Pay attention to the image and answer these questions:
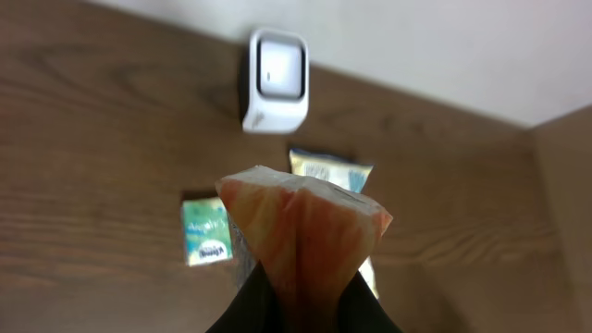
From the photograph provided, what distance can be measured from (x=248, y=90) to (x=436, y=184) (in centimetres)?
42.4

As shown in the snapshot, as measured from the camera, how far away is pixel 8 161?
1.023ft

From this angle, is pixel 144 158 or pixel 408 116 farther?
pixel 408 116

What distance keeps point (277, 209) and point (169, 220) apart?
0.328m

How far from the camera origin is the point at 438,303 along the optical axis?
524mm

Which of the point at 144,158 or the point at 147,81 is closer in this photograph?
the point at 144,158

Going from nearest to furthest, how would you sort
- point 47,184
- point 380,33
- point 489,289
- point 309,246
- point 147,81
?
point 309,246
point 47,184
point 147,81
point 380,33
point 489,289

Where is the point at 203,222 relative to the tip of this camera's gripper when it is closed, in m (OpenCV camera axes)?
(-0.112, 0.031, 0.257)

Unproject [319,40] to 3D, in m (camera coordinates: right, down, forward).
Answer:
(0.033, -0.203, 0.479)

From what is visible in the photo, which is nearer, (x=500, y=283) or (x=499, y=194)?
(x=500, y=283)

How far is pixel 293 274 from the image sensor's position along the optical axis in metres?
0.076

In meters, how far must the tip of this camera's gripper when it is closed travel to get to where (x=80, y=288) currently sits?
0.326

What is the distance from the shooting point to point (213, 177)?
15.96 inches

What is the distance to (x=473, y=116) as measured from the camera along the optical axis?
0.743 metres

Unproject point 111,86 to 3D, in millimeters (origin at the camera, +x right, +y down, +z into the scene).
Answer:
(-238, -103, 378)

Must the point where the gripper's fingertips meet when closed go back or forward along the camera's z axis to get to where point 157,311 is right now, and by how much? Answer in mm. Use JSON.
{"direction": "forward", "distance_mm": 240}

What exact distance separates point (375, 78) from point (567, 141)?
0.578m

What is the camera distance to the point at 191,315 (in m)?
0.350

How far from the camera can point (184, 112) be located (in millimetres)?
412

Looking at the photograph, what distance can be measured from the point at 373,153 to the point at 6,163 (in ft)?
1.655

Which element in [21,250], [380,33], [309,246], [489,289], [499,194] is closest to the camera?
[309,246]

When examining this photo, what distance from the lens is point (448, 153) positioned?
0.655 metres

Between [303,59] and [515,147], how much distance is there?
696 millimetres

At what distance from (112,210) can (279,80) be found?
0.855 ft

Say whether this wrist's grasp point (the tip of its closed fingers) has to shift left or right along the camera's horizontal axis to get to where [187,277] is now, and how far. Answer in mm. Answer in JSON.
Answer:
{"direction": "left", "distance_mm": 133}

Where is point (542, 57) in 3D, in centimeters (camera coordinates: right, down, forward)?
(44.4, -20.0, 54.1)

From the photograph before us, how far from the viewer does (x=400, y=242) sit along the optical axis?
1.716 ft
